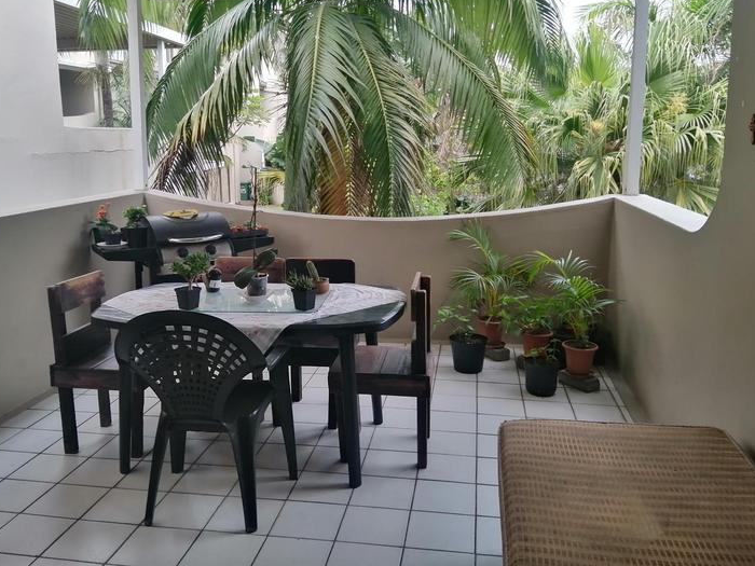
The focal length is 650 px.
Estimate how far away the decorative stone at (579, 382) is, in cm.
390.3
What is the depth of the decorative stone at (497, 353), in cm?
480.2
